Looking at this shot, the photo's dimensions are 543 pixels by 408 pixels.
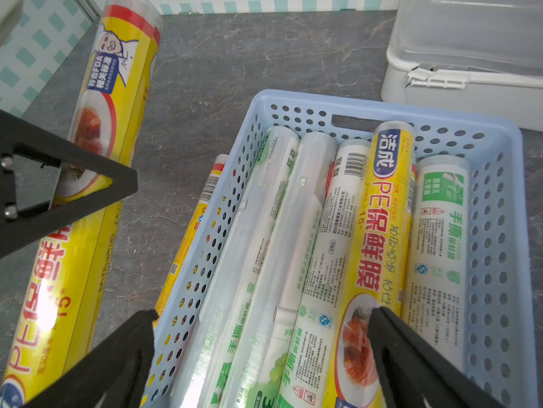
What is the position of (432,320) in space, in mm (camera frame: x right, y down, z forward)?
(133, 90, 199)

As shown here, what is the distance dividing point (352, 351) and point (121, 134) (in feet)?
0.73

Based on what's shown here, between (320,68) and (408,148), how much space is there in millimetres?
234

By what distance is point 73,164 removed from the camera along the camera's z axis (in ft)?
0.40

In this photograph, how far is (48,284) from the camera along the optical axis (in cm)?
12.8

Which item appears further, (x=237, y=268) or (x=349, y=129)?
(x=349, y=129)

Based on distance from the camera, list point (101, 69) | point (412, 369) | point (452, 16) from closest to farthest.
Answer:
point (412, 369) < point (101, 69) < point (452, 16)

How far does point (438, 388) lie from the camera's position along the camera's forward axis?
0.212 ft

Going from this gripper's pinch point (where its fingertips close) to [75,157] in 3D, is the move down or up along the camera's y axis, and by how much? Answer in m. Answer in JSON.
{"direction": "up", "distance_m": 0.072}

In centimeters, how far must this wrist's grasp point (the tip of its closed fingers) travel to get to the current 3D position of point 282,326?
13.5

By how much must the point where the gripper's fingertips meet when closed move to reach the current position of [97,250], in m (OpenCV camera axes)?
(-0.109, -0.020, 0.047)

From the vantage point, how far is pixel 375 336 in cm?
9.7

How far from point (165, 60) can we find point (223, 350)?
512mm

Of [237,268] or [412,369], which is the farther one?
[237,268]

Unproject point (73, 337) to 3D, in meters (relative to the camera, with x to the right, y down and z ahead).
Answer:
(-0.122, 0.076, 0.135)

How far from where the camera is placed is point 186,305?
0.719 feet

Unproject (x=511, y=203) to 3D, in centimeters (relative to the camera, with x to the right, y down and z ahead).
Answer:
(19.2, -0.1, 19.3)

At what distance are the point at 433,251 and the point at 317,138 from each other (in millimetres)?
162

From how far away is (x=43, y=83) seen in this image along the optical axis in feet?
1.79

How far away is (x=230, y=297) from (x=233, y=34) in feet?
1.56

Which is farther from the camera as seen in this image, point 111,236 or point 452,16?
point 452,16

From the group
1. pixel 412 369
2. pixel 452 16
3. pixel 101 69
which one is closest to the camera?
pixel 412 369

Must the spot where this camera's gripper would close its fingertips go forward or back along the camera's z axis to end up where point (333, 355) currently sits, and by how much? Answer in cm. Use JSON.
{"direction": "forward", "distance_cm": 8.8}

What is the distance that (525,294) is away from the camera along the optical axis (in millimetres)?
167

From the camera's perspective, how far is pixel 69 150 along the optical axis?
0.12 meters

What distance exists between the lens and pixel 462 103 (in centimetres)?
28.7

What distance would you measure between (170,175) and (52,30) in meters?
0.57
